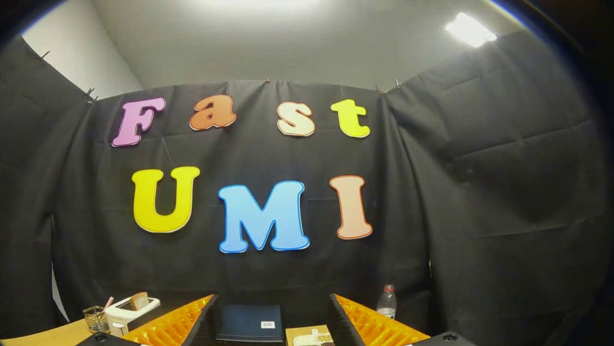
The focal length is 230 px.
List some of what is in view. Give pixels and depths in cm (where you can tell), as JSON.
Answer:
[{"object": "plastic bottle", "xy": [386, 301], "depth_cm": 52.9}, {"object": "small wire holder", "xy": [95, 319]}]

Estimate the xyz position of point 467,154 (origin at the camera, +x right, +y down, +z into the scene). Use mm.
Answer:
(622, -114, 718)

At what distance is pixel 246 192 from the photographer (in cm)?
90.1

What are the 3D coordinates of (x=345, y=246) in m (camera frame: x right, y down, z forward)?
(0.166, 0.343, 0.896)

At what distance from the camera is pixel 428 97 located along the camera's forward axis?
963 millimetres

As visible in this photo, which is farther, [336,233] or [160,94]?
[160,94]

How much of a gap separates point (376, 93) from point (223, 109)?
3.196 feet

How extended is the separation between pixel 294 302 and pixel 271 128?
90.1 centimetres

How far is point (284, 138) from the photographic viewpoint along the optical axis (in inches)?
42.26

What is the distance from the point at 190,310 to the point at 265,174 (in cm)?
88.1

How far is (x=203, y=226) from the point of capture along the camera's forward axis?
79.8 cm

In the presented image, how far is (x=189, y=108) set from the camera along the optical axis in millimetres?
1042

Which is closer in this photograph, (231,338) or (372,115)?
(231,338)

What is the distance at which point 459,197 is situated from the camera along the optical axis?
73.0 centimetres

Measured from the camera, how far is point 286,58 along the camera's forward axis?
205.9 cm

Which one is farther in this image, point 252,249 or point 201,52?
point 201,52

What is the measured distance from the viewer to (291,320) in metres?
0.704

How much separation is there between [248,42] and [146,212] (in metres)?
2.042
